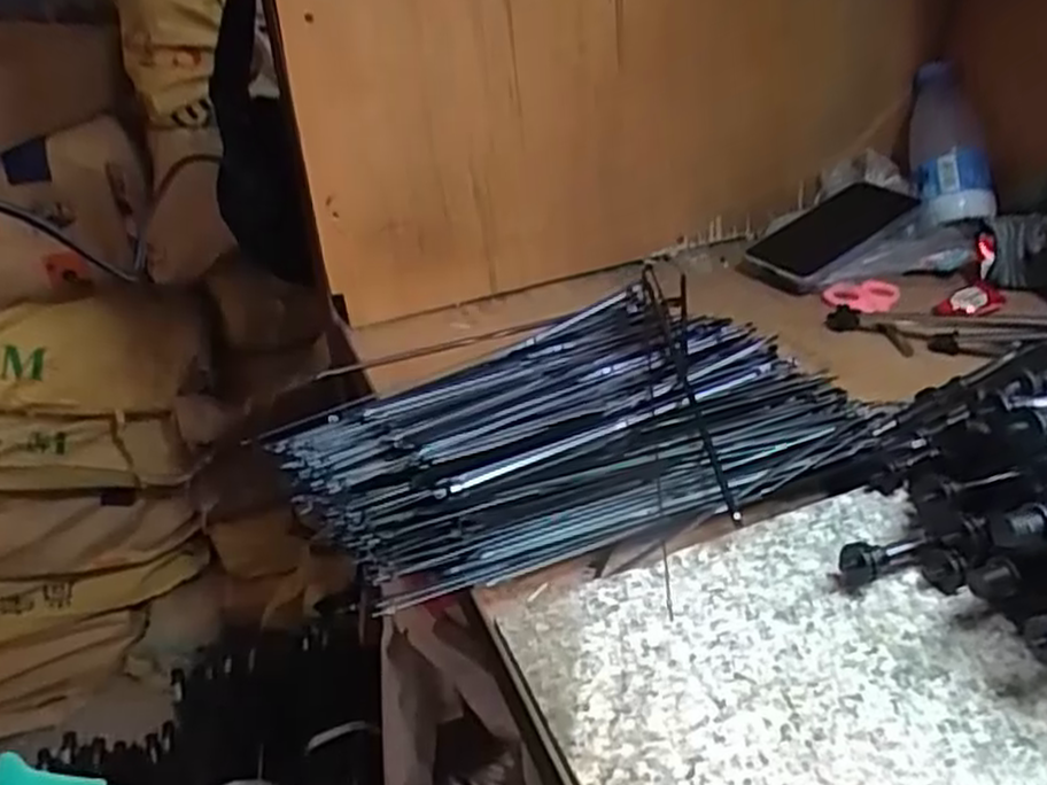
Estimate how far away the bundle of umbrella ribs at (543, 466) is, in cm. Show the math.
Endpoints: (269, 450), (889, 414)
Actual size ≈ 36.7 cm
Size in pixels = √((889 - 269)² + (450 - 414)²) = 621 px
Focal length ≈ 860 px
Distance = focal length · actual size / size in pixels = 860 · 36.7 / 621 = 50.8 cm
